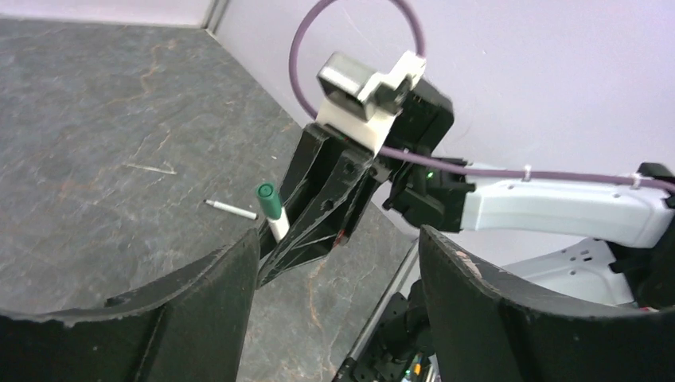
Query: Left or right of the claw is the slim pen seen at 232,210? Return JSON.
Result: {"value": "left"}
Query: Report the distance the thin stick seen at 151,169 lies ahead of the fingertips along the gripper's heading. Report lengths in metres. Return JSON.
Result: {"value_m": 0.259}
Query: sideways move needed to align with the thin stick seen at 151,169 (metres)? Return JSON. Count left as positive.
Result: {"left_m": 0.271}
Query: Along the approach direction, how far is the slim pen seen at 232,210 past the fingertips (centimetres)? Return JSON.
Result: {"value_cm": 23.4}
